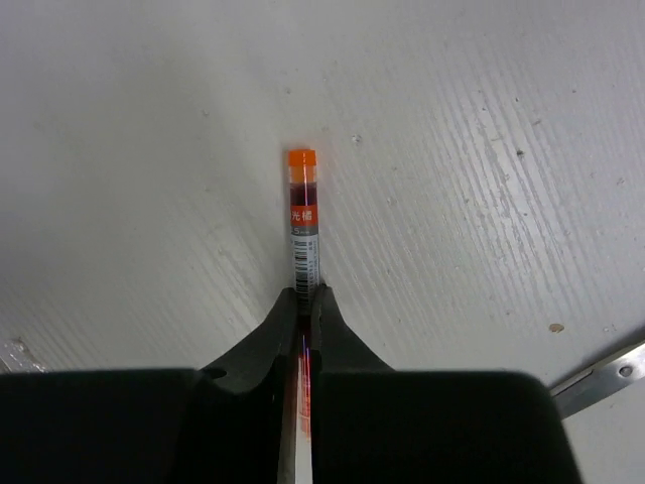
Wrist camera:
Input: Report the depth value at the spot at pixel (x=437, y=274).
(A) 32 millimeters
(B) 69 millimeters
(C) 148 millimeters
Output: (C)
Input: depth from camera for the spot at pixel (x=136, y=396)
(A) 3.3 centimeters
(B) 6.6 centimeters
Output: (A)
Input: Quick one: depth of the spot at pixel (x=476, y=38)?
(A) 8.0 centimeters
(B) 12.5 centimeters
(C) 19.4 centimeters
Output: (B)
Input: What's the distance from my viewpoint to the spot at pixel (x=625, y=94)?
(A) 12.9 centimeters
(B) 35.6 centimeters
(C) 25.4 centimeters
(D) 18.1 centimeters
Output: (A)
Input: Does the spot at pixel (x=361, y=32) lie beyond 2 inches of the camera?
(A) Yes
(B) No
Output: (A)
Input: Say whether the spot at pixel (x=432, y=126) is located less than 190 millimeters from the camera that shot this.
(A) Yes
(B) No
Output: (A)
